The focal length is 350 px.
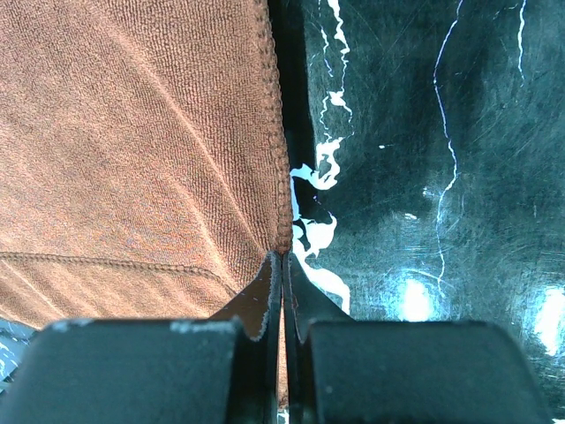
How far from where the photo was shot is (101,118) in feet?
0.495

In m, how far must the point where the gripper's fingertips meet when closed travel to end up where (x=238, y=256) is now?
0.026

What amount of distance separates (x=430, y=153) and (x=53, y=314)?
287mm

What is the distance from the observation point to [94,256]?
20.6 cm

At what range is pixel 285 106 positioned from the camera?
0.131 metres

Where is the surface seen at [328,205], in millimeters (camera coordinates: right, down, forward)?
(18, -4, 147)

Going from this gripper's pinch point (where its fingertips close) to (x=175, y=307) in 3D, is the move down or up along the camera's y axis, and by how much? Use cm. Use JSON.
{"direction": "down", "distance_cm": 3.6}

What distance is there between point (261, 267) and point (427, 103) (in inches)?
3.16

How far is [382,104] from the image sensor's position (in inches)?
4.76

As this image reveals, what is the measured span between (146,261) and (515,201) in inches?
7.00

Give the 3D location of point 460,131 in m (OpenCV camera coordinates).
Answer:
(0.060, -0.029, 0.118)

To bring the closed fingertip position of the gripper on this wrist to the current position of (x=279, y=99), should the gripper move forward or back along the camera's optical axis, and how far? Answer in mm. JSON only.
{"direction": "back", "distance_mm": 24}

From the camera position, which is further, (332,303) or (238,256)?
(238,256)

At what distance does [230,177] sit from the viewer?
0.469ft

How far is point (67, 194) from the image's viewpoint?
0.602 ft

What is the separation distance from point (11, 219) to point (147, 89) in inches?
5.69

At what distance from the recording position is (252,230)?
15.3 centimetres

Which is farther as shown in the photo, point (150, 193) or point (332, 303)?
point (150, 193)

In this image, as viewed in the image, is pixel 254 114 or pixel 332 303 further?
pixel 254 114

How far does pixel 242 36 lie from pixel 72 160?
0.109 meters

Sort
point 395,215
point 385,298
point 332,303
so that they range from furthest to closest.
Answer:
point 385,298 → point 395,215 → point 332,303

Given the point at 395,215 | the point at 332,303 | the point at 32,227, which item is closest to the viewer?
the point at 332,303

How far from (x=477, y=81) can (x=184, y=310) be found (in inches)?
7.25

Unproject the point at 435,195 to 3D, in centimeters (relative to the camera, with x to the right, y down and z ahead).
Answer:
(5.7, -0.8, 13.2)

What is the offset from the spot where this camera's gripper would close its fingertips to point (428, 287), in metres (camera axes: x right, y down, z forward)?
(0.066, 0.013, 0.005)

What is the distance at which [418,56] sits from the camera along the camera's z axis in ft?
0.362

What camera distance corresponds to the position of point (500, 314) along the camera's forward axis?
0.493 feet
